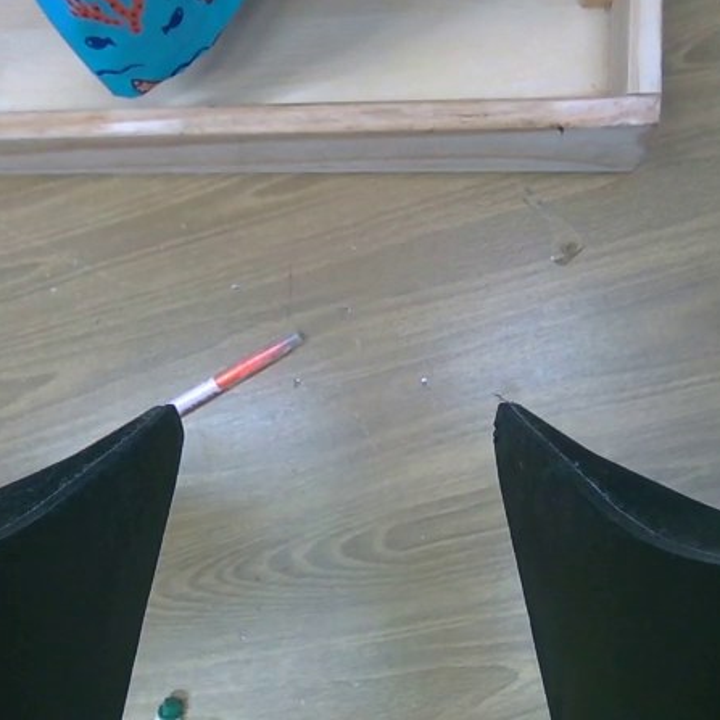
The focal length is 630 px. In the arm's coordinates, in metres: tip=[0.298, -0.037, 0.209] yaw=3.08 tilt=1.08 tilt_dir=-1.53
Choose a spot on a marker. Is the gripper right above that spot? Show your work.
Marker: at (264, 358)
Going straight down, the gripper lands at: (420, 443)
Gap right in the picture ≈ -0.085 m
Gap up in the picture ≈ 0.049 m
Picture right, in the arm's axes = (cos(yaw), sin(yaw)) = (cos(3.08), sin(3.08)) = (-0.998, 0.062)
Picture up, in the arm's axes = (-sin(yaw), cos(yaw)) = (-0.062, -0.998)
Move = gap right · picture right + gap up · picture up = -0.085 · (-0.998, 0.062) + 0.049 · (-0.062, -0.998) = (0.082, -0.054) m
Goal = tip + move = (0.298, -0.037) + (0.082, -0.054) = (0.380, -0.091) m
Length of the move = √(0.082² + (-0.054)²) = 0.098 m
Lined up (within 0.02 m)? 0.098 ≥ 0.02, so no
